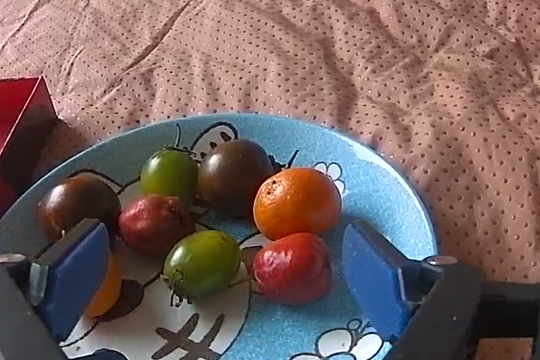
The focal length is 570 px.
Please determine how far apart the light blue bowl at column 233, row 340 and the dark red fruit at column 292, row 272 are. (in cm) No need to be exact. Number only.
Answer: 4
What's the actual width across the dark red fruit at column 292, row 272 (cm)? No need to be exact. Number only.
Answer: 3
